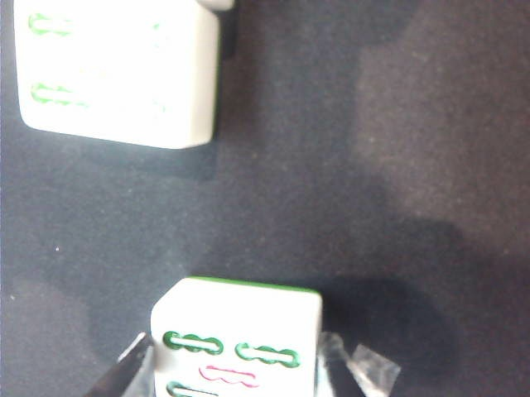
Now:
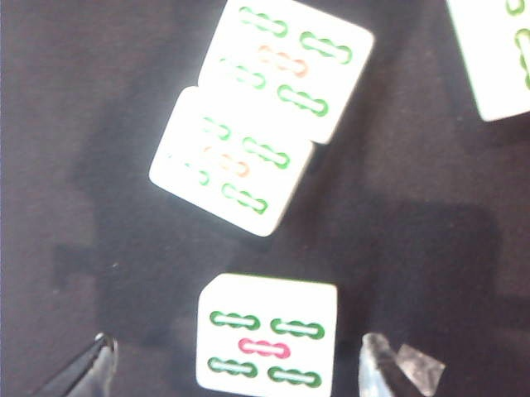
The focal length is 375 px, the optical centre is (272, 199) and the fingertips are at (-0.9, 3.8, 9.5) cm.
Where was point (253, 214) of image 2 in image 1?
[157, 125]
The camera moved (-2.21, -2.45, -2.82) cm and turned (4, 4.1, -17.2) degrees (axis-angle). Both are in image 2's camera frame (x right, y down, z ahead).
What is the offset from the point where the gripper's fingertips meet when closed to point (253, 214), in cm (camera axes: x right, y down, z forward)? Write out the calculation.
Same point in image 1: (157, 125)
Lens distortion: small
Corrected for the turn = (157, 125) rotated by (-4, -4.1, 17.2) degrees = (153, 115)
Parallax in x = 153 - 253 = -100 px
Pixels from centre = 153 - 272 = -119 px
Depth = (focal length · move right - pixels from centre · move ahead) / parallax = (375 · (-2.21) - (-119) · (-2.82)) / (-100) = (-828.75 - 335.58) / (-100) = -1164.33 / (-100) = 11.6 cm
Right of the camera = (x - centre x) · depth / focal length = (253 - 272) · 11.6 / 375 = -0.6 cm
Down from the camera = (y - centre y) · depth / focal length = (214 - 199) · 11.6 / 375 = 0.5 cm
From the fingertips = (right, down, depth) - fingertips = (-0.6, 0.5, 11.6) - (-0.9, 3.8, 9.5) = (0.3, -3.3, 2.1) cm
Is that point where the fingertips would close? no
